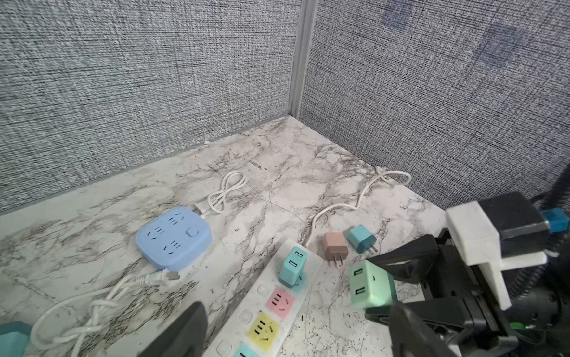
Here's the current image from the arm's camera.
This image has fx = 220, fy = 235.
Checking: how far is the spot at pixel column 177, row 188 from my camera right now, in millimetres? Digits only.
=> 477
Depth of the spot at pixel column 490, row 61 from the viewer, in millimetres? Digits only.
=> 460
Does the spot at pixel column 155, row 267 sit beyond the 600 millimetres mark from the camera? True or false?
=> false
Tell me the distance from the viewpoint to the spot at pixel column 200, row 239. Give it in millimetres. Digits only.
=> 371
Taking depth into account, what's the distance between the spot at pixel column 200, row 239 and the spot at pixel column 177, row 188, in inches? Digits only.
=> 6.1
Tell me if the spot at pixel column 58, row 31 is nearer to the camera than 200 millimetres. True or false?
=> false
